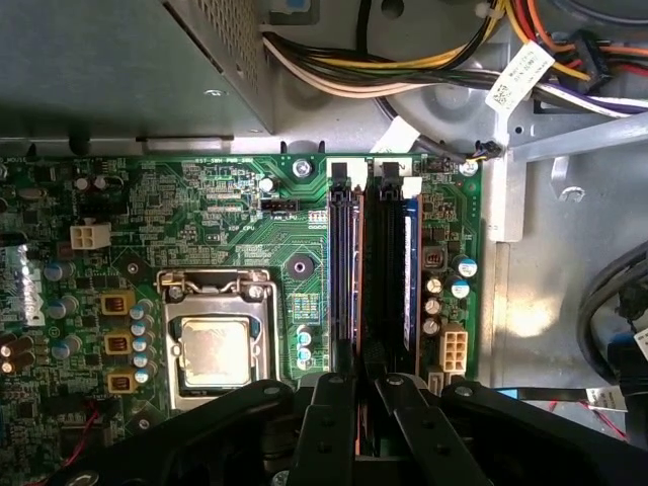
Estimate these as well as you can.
- Find the square silver processor in the camera frame (x right, y down, z forward) and report its coordinates in centimeters.
= -4.9, 4.2, 17.9
